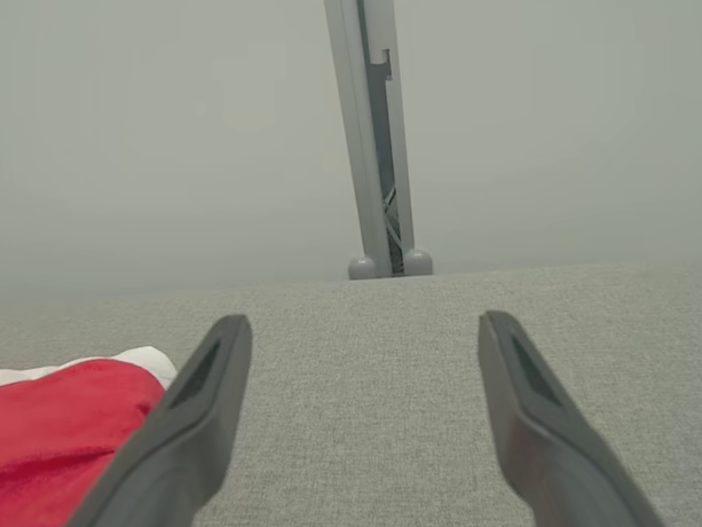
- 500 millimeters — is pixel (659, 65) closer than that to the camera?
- no
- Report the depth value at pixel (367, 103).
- 694 millimeters
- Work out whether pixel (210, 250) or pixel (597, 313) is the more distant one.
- pixel (210, 250)
